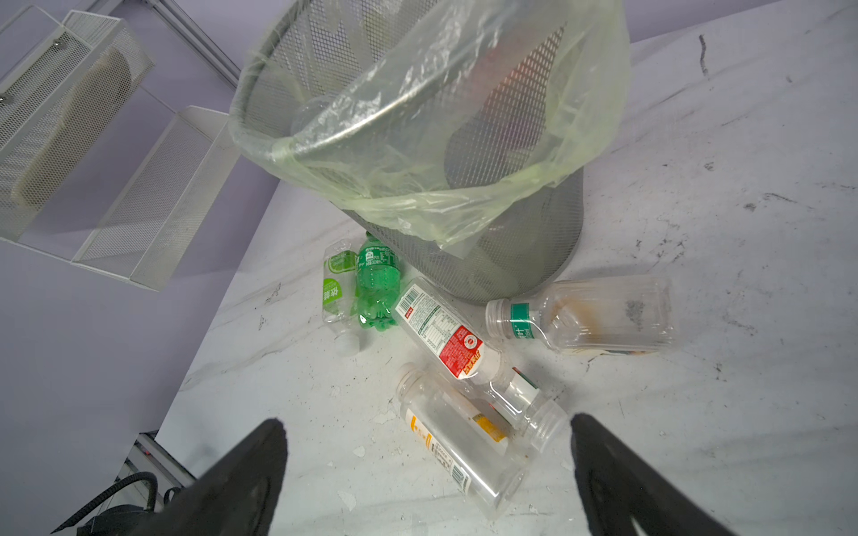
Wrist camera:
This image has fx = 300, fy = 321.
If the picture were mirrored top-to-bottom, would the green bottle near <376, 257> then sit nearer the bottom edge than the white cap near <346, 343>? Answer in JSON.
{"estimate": "yes"}
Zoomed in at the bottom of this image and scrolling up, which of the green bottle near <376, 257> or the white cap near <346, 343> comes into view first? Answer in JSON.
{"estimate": "the white cap"}
